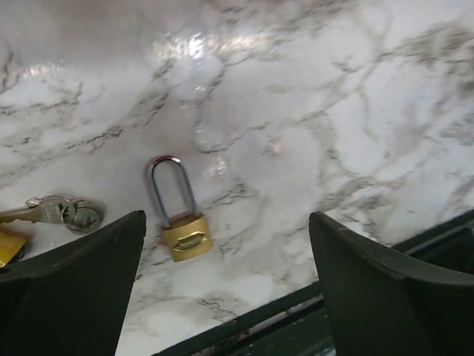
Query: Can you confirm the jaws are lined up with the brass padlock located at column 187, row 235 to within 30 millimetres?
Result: no
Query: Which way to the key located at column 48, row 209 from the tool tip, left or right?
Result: left
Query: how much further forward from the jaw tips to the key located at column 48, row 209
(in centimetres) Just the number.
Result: 1.2
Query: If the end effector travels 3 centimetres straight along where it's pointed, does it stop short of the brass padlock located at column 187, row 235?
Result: no
